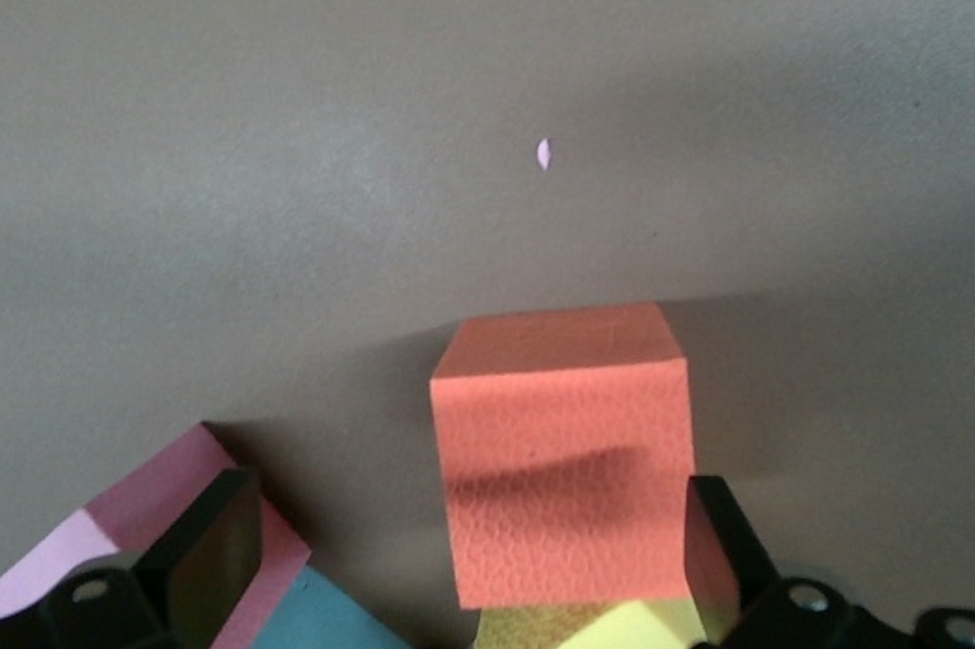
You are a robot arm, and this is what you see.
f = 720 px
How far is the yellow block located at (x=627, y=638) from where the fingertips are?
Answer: The yellow block located at (x=627, y=638) is 54 mm away.
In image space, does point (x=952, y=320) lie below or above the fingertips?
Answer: Point (x=952, y=320) appears above the fingertips in the photo.
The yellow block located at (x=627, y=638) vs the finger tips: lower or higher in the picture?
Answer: In the picture, the yellow block located at (x=627, y=638) appears lower than the finger tips.
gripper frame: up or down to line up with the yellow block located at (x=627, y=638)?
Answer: To aim directly at the yellow block located at (x=627, y=638), the end effector must shift, in its own frame, down.
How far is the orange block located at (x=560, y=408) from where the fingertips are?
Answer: The orange block located at (x=560, y=408) is 31 mm away.
